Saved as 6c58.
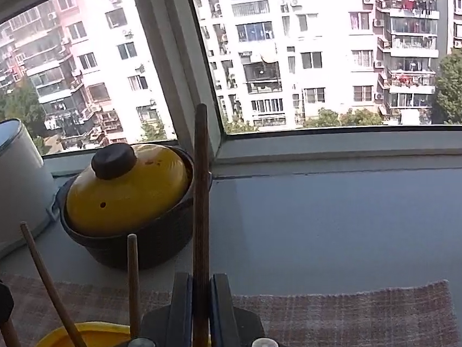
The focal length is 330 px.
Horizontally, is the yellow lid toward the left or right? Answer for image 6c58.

Left

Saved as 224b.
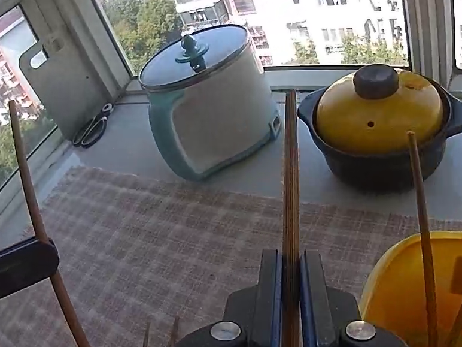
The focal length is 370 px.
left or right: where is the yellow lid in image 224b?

Right

